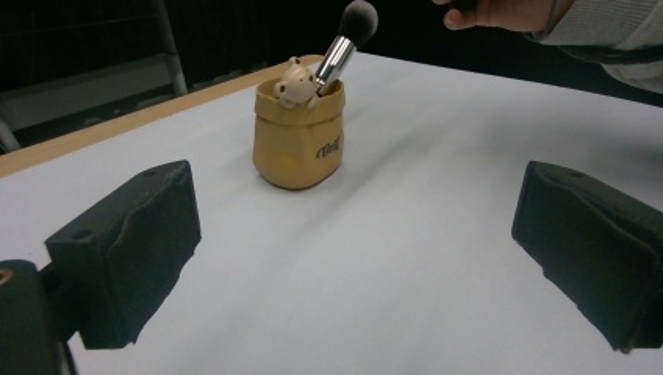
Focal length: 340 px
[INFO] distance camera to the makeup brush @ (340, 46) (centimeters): 30
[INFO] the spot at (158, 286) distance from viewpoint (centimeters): 7
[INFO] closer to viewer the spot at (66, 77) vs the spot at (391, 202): spot at (391, 202)
